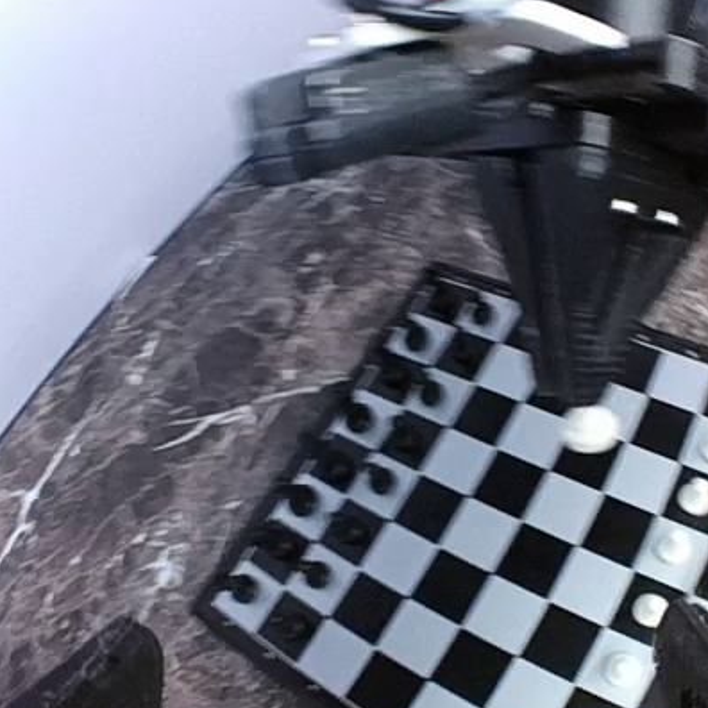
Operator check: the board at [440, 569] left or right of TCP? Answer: Right
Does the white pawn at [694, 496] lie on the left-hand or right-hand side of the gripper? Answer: Right
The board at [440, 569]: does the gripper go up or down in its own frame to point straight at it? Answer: Down
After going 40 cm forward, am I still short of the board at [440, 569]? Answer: No
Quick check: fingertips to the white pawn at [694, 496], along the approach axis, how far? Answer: 16.2 cm
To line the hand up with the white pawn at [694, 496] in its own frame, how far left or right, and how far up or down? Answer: Right 15.0 cm and down 10.6 cm
